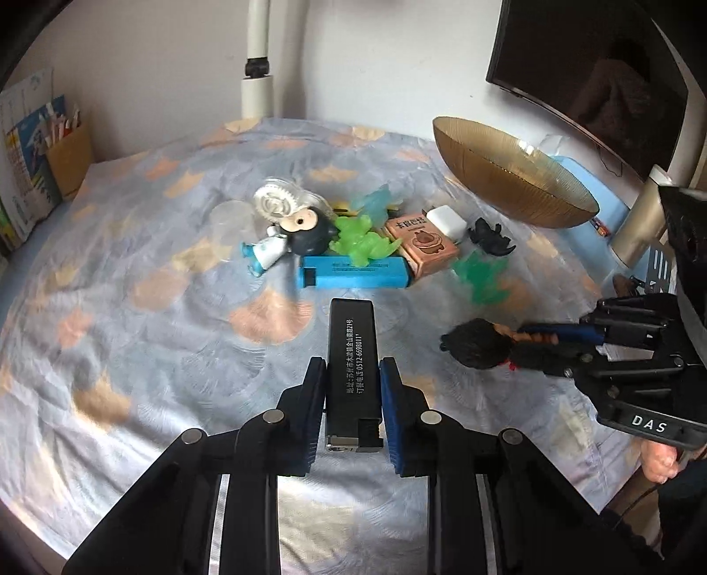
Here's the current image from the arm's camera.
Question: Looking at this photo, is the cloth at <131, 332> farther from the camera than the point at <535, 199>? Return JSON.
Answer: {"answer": false}

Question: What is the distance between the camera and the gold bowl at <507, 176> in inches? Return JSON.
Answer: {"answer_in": 8.5}

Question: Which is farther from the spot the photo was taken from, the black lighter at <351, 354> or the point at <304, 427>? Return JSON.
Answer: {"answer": "black lighter at <351, 354>"}

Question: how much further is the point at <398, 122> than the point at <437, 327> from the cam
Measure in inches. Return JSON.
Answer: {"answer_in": 9.3}

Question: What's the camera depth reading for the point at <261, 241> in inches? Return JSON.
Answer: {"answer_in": 7.4}

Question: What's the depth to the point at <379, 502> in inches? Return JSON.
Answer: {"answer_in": 4.2}

